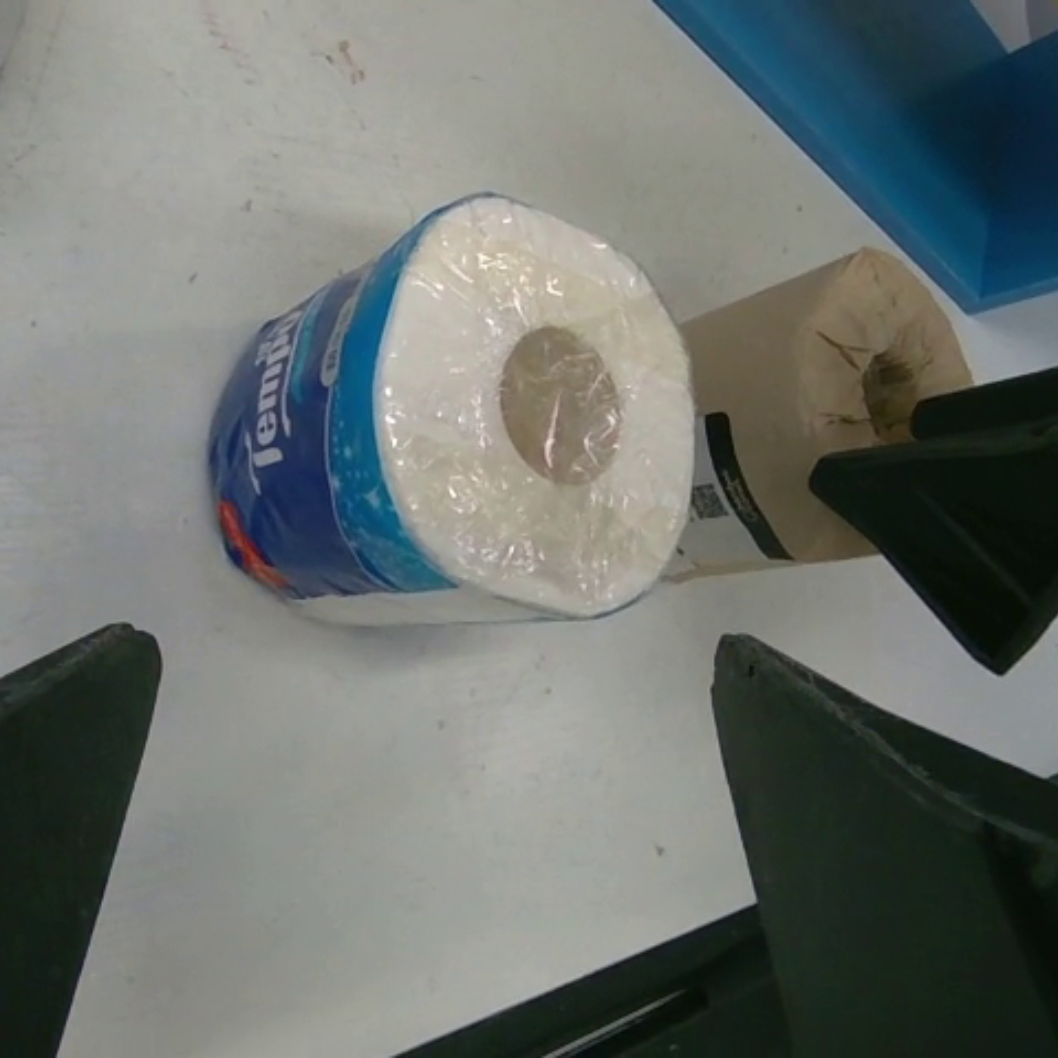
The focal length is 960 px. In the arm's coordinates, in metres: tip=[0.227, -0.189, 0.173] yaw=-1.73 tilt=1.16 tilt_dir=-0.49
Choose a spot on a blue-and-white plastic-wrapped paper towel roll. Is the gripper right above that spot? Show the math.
Blue-and-white plastic-wrapped paper towel roll: pixel (450, 452)
Where the gripper would land: (115, 666)
Error right in the picture ≈ 0.040 m
Error up in the picture ≈ 0.048 m
Picture right, in the arm's axes = (cos(yaw), sin(yaw)) = (cos(-1.73), sin(-1.73)) = (-0.159, -0.987)
Picture up, in the arm's axes = (-sin(yaw), cos(yaw)) = (0.987, -0.159)
Move = error right × picture right + error up × picture up = 0.040 × (-0.159, -0.987) + 0.048 × (0.987, -0.159) = (0.041, -0.047) m
New position = tip + move = (0.227, -0.189) + (0.041, -0.047) = (0.268, -0.236) m
Distance to move = √(0.041² + (-0.047)²) = 0.062 m
Lined up (within 0.02 m)? 0.062 ≥ 0.02, so no
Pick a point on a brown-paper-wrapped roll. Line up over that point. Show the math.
Brown-paper-wrapped roll: pixel (821, 358)
Where the gripper would land: (115, 666)
Error right in the picture ≈ 0.183 m
Error up in the picture ≈ 0.101 m
Picture right, in the arm's axes = (cos(yaw), sin(yaw)) = (cos(-1.73), sin(-1.73)) = (-0.159, -0.987)
Picture up, in the arm's axes = (-sin(yaw), cos(yaw)) = (0.987, -0.159)
Move = error right × picture right + error up × picture up = 0.183 × (-0.159, -0.987) + 0.101 × (0.987, -0.159) = (0.071, -0.197) m
New position = tip + move = (0.227, -0.189) + (0.071, -0.197) = (0.298, -0.386) m
Distance to move = √(0.071² + (-0.197)²) = 0.209 m
Lined up already (within 0.02 m)? 0.209 ≥ 0.02, so no
